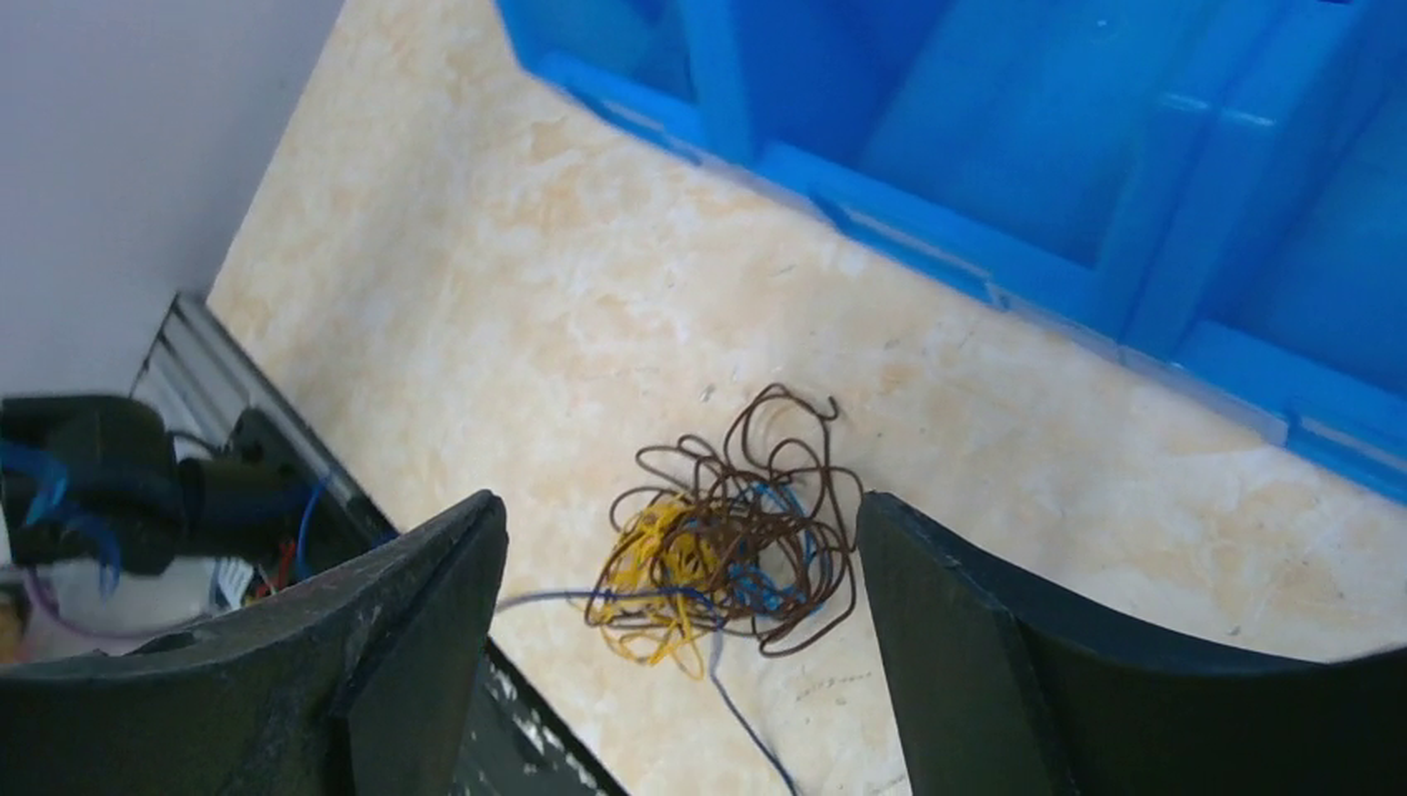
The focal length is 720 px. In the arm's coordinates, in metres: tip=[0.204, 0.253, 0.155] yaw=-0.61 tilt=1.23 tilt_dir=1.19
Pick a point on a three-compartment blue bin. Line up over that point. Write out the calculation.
Three-compartment blue bin: at (989, 153)
Spot straight below the gripper: (894, 555)
Offset right in the picture ≈ 0.052 m
Offset up in the picture ≈ 0.149 m
Picture right, in the arm's axes = (cos(yaw), sin(yaw)) = (cos(-0.61), sin(-0.61)) = (0.820, -0.573)
Picture up, in the arm's axes = (-sin(yaw), cos(yaw)) = (0.573, 0.820)
Move = offset right × picture right + offset up × picture up = 0.052 × (0.820, -0.573) + 0.149 × (0.573, 0.820) = (0.128, 0.092) m
Goal = tip + move = (0.204, 0.253) + (0.128, 0.092) = (0.332, 0.345) m
Length of the move = √(0.128² + 0.092²) = 0.158 m
Lined up before moving (within 0.02 m)? 0.158 ≥ 0.02, so no
